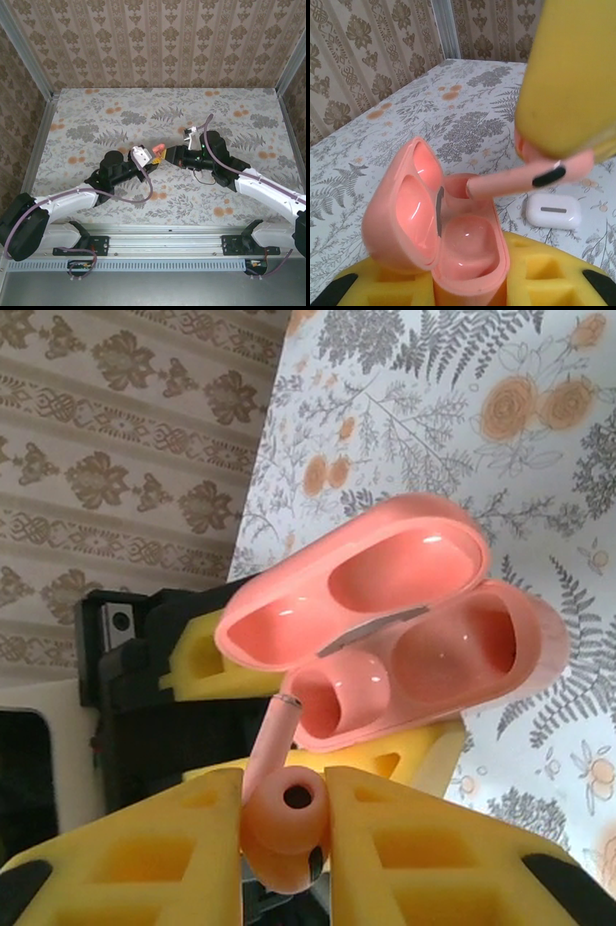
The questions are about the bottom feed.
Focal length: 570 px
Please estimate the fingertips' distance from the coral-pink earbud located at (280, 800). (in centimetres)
Approximately 1.3 cm.
